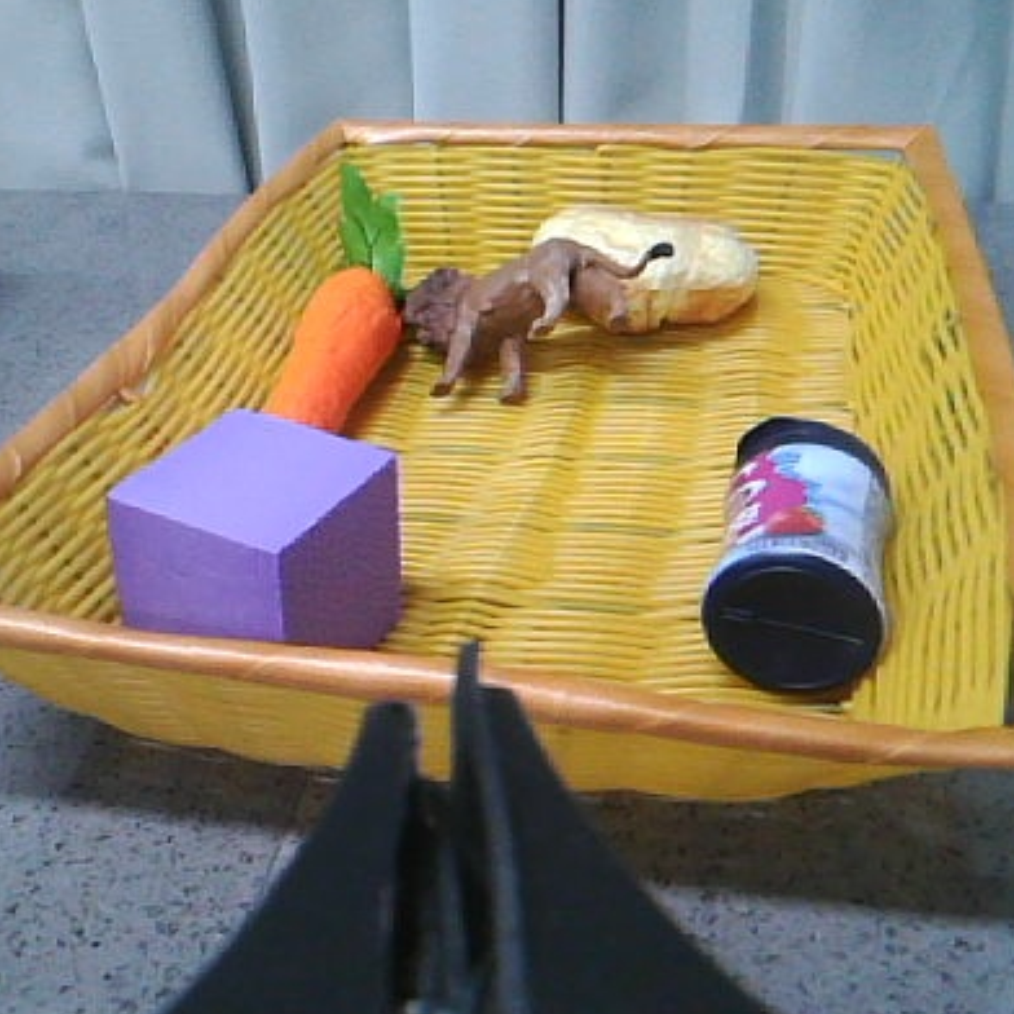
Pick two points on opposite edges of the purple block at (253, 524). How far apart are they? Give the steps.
Actual size ~ 8.3 cm
Endpoints: (111, 514), (399, 536)
Apparent size = sqrt((399 - 111)**2 + (536 - 514)**2) = 289 px
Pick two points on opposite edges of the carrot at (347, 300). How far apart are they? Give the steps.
Actual size ~ 3.6 cm
Endpoints: (316, 290), (399, 317)
Apparent size = sqrt((399 - 316)**2 + (317 - 290)**2) = 87 px
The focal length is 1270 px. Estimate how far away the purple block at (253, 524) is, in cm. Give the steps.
Distance = focal length * actual size / apparent size = 1270 * 8.3 / 289 = 36.5 cm
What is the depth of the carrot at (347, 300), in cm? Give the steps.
Distance = focal length * actual size / apparent size = 1270 * 3.6 / 87 = 52.6 cm
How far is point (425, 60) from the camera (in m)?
0.725
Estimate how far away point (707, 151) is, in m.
0.582
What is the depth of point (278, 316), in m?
0.534
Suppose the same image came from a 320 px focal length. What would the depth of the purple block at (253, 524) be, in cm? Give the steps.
Distance = focal length * actual size / apparent size = 320 * 8.3 / 289 = 9.2 cm
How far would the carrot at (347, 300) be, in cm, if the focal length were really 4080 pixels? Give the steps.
Distance = focal length * actual size / apparent size = 4080 * 3.6 / 87 = 168.8 cm
